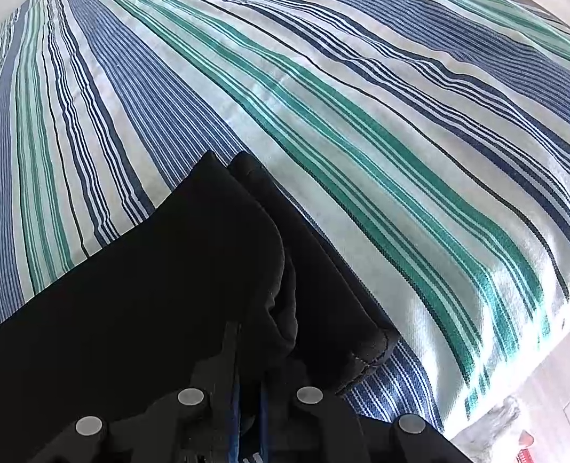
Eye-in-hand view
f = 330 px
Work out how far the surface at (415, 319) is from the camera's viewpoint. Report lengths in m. 0.126 metres.
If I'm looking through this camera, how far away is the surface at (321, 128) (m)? 0.185 metres.
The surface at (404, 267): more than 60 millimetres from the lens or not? Yes.
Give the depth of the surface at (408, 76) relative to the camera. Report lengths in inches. 7.3 inches.
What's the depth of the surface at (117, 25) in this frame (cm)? 32.0 centimetres.
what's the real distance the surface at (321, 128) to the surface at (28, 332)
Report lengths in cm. 22.5 centimetres.
